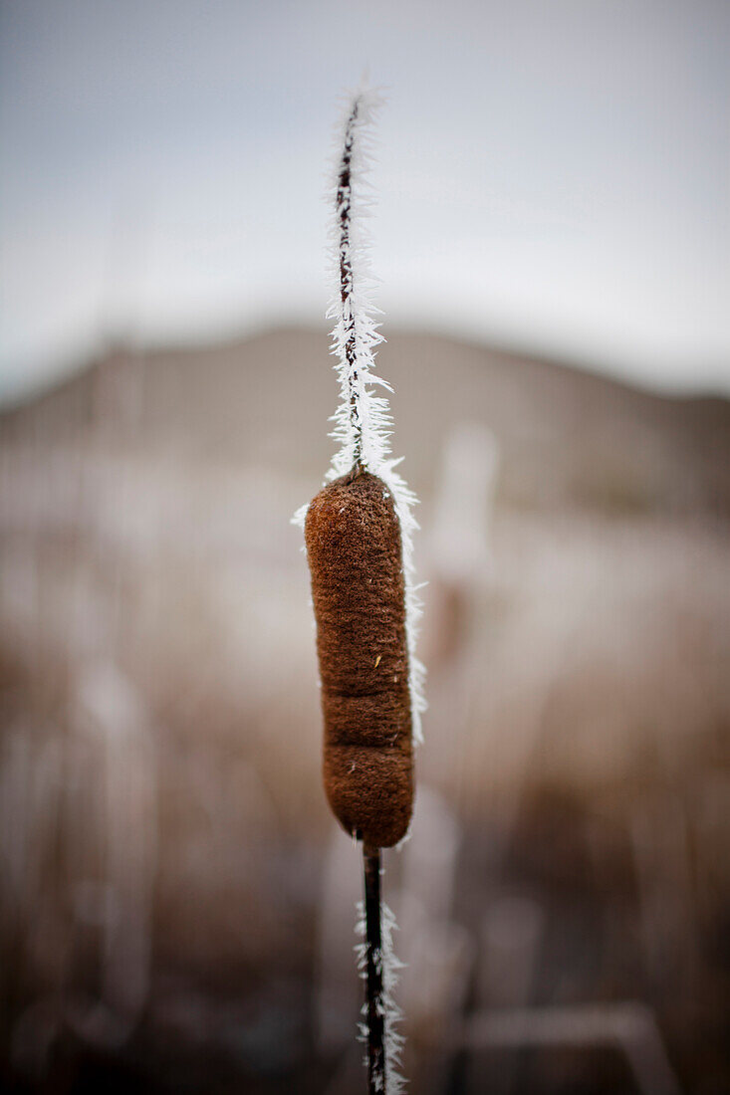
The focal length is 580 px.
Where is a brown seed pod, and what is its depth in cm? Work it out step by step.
Pixel: (361, 656)
Edges: (351, 475), (377, 846)
Span in the image = √((377 - 351)² + (846 - 475)²) = 372 px
Physical span ≈ 12.0 cm
Depth = focal length · physical span / span in the image = 580 · 12.0 / 372 = 18.7 cm
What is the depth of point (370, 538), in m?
0.177
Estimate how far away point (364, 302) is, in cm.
17.0
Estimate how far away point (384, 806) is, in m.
0.194
